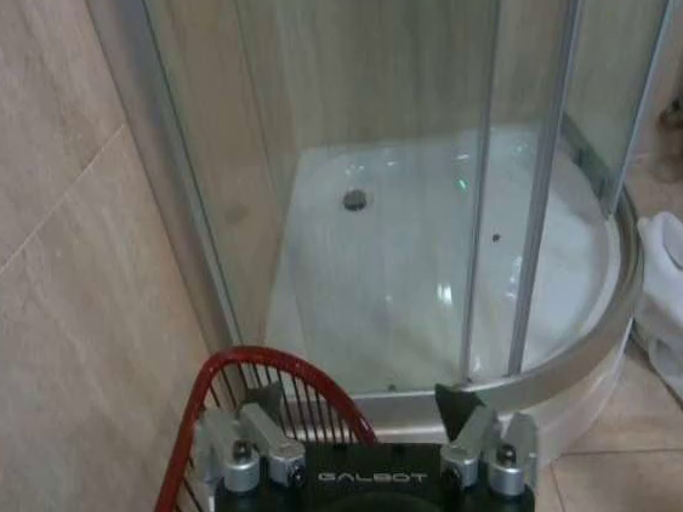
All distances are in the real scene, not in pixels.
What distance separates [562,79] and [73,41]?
510 millimetres

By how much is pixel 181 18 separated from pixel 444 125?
11.84 inches

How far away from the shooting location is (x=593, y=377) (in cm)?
77.1

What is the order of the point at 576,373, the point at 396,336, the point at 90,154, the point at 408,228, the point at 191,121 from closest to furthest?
the point at 90,154 → the point at 191,121 → the point at 408,228 → the point at 396,336 → the point at 576,373

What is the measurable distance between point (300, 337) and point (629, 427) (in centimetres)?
70.4

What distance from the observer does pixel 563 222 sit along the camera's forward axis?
101.5cm

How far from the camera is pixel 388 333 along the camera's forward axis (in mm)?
609

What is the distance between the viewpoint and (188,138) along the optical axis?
463 mm

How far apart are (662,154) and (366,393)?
130.2cm

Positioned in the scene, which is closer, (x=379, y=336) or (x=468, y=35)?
(x=468, y=35)

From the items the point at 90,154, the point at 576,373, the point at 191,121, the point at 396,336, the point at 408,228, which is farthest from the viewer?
the point at 576,373

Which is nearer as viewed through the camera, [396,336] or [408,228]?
[408,228]

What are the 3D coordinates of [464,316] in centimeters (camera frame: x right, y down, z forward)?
(18.3, 6.7, 59.0)

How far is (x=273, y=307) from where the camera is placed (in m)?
0.610

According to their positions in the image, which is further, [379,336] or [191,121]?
[379,336]

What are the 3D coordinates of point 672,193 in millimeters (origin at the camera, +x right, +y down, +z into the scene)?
(1054, -149, 1254)

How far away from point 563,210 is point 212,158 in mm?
934

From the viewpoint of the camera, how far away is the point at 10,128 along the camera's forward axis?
0.291 metres

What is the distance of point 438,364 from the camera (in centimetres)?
63.7

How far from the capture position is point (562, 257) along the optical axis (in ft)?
3.189

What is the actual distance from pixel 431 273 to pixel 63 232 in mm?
428

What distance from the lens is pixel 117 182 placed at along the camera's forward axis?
406 mm

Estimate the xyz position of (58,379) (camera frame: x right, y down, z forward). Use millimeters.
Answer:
(-234, 76, 321)
